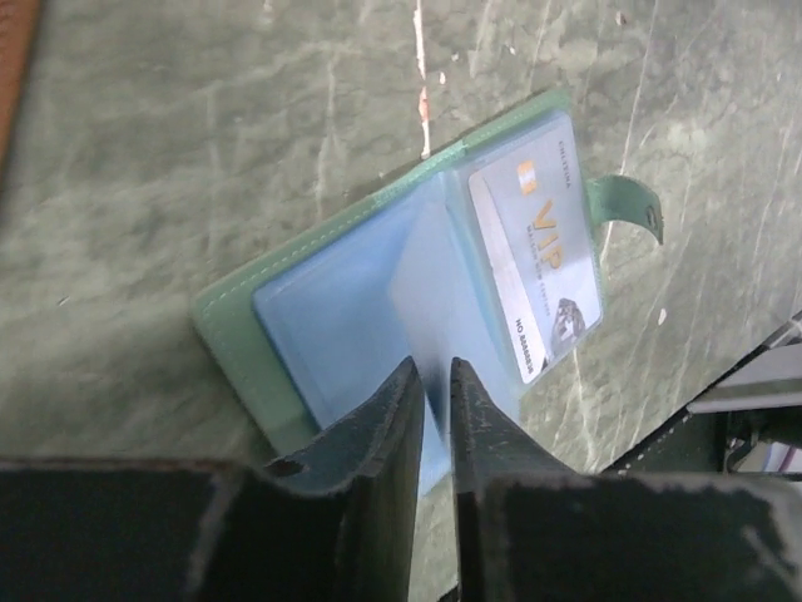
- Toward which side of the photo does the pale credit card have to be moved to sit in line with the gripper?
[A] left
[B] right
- A
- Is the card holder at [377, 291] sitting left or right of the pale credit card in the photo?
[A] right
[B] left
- B
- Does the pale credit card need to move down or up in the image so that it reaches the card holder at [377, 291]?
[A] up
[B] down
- B
